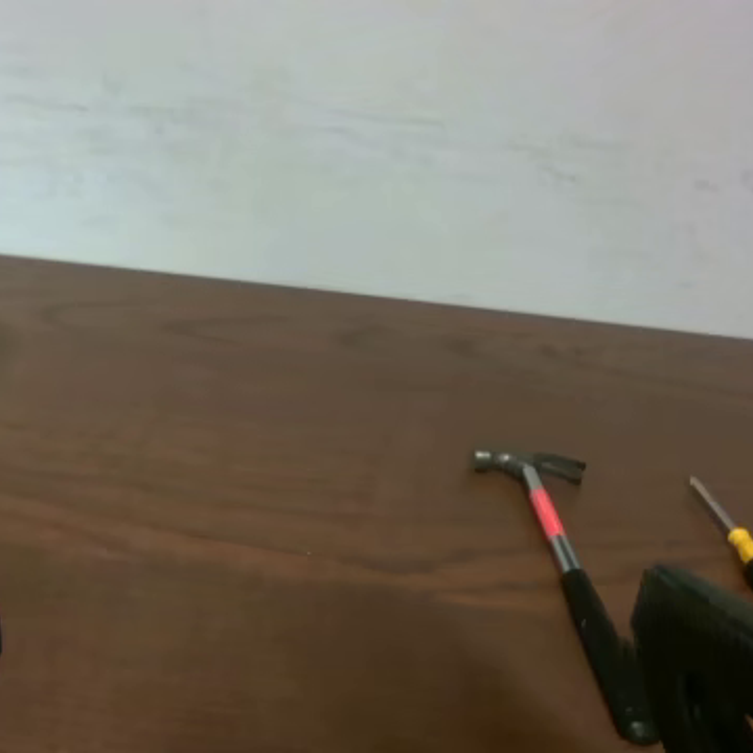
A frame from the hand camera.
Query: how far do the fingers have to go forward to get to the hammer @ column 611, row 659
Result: Still 0.140 meters.
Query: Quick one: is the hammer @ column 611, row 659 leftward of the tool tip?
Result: Nope
